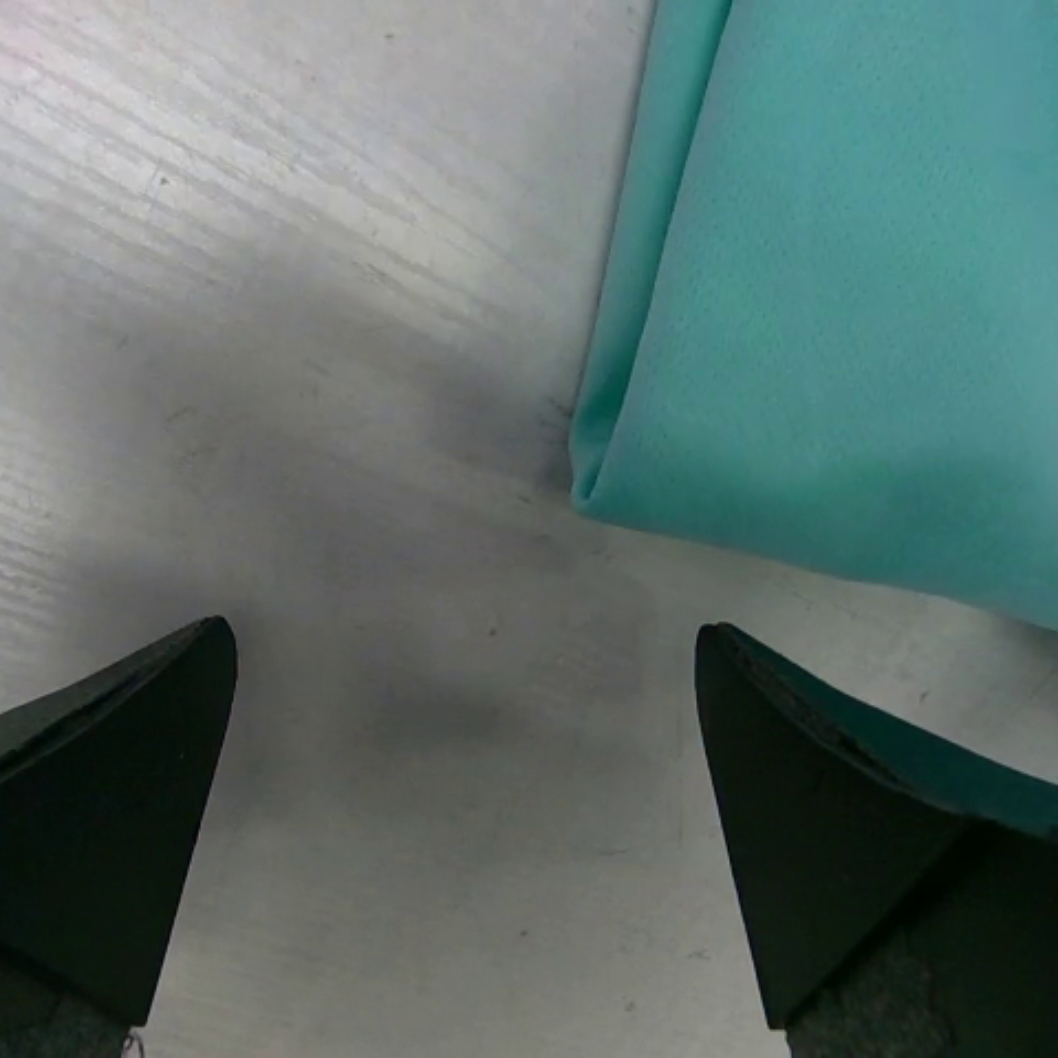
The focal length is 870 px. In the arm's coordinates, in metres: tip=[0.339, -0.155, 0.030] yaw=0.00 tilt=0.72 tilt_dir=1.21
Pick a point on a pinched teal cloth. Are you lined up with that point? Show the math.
Pinched teal cloth: pixel (900, 351)
Spot straight below the gripper: (447, 613)
Offset right in the picture ≈ 0.069 m
Offset up in the picture ≈ 0.049 m
Picture right, in the arm's axes = (cos(yaw), sin(yaw)) = (cos(0.00), sin(0.00)) = (1.000, 0.000)
Picture up, in the arm's axes = (-sin(yaw), cos(yaw)) = (0.000, 1.000)
Move = offset right × picture right + offset up × picture up = 0.069 × (1.000, 0.000) + 0.049 × (0.000, 1.000) = (0.069, 0.049) m
Target = tip + move = (0.339, -0.155) + (0.069, 0.049) = (0.408, -0.106) m
Length of the move = √(0.069² + 0.049²) = 0.085 m
Lined up (within 0.02 m)? 0.085 ≥ 0.02, so no
